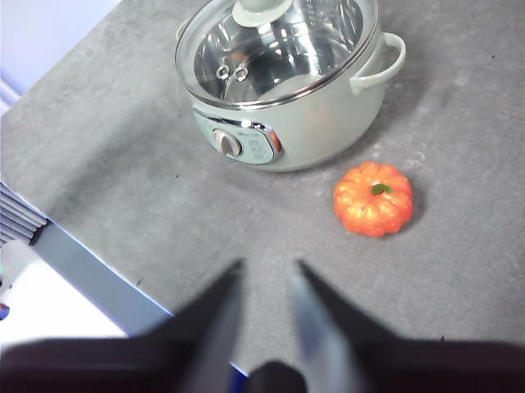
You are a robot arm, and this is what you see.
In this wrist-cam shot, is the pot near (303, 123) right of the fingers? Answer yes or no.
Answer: yes
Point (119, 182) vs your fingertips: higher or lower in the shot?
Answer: higher
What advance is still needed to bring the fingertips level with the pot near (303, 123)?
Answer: about 27.7 centimeters
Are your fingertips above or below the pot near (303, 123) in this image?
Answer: below
